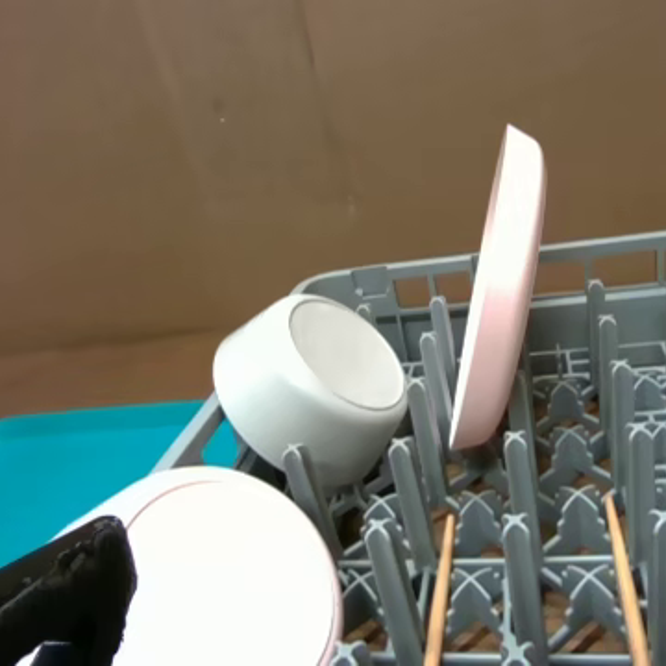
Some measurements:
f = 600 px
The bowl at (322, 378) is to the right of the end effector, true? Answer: no
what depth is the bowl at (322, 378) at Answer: 12.5 inches
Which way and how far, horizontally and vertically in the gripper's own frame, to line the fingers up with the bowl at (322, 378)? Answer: 2.0 inches to the left, 3.3 inches down
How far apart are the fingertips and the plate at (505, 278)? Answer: 7.3 inches
